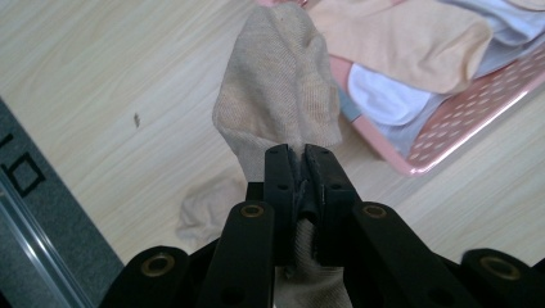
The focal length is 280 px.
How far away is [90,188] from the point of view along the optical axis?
314mm

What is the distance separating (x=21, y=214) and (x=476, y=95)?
1.351m

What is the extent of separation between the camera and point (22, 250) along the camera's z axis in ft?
3.271

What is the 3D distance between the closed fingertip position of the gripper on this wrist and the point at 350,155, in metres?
0.199

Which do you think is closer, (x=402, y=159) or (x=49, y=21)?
(x=402, y=159)

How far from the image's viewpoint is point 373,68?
0.285m

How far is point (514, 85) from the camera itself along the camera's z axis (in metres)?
0.224

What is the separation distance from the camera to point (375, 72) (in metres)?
0.287

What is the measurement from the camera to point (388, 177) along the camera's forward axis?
29.6 cm

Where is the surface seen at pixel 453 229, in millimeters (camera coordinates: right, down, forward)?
(192, 80, 294)

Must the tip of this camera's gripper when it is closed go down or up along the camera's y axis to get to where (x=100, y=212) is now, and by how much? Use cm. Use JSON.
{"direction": "down", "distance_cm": 5.8}

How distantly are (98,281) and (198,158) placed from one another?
97.5 cm

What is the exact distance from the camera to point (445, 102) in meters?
0.284

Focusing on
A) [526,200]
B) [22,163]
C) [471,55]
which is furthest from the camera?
[22,163]

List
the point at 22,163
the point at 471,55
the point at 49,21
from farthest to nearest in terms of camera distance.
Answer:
the point at 22,163, the point at 49,21, the point at 471,55

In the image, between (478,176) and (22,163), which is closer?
(478,176)

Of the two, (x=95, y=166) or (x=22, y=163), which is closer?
(x=95, y=166)

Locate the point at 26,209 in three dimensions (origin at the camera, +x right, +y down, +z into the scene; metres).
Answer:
(-0.887, 0.201, 0.997)

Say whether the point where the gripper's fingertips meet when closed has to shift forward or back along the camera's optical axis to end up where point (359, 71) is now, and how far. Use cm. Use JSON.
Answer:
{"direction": "forward", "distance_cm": 17.5}

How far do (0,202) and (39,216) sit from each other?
152 millimetres

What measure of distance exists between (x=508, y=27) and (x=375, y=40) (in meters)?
0.116

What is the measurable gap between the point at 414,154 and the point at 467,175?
3.82 inches

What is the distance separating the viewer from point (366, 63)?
0.285m

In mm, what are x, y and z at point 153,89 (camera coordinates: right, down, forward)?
(-133, -73, 310)

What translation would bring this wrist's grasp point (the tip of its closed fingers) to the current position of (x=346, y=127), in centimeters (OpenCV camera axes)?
(6.9, -3.6, 18.4)

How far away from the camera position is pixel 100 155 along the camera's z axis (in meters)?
0.313

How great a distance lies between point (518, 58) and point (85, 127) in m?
0.457
